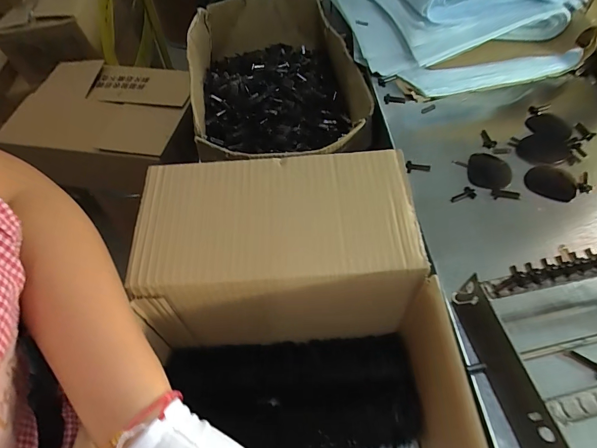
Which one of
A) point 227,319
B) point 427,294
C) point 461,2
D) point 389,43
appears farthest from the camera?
point 389,43

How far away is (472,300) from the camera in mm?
297

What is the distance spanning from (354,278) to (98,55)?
1.067 meters

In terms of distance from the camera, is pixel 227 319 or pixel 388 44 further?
pixel 388 44

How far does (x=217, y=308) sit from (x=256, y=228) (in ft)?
0.372

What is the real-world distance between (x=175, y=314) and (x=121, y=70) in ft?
2.885

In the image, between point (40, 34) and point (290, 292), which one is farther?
point (40, 34)

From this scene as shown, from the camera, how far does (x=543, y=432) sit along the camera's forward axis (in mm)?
240

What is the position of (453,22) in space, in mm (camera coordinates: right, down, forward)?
(237, -308, 546)

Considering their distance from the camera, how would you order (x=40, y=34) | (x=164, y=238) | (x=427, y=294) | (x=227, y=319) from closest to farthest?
(x=427, y=294), (x=227, y=319), (x=164, y=238), (x=40, y=34)

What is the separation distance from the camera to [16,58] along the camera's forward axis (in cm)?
103.1

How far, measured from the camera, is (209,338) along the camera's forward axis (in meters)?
0.399

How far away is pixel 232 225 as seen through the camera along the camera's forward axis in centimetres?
42.1

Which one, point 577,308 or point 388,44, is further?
point 388,44

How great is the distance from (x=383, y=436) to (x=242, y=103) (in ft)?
1.773

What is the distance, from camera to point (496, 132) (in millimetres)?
689

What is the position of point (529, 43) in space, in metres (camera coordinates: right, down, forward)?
(0.367, -0.286, 0.566)

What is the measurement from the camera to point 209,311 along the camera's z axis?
0.350 meters

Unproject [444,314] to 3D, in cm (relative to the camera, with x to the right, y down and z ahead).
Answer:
(12.8, 8.0, 31.4)

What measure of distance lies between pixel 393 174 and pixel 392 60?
0.957ft

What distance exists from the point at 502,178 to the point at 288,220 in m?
0.254

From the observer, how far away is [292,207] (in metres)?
0.407

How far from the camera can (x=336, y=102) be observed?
0.631 m
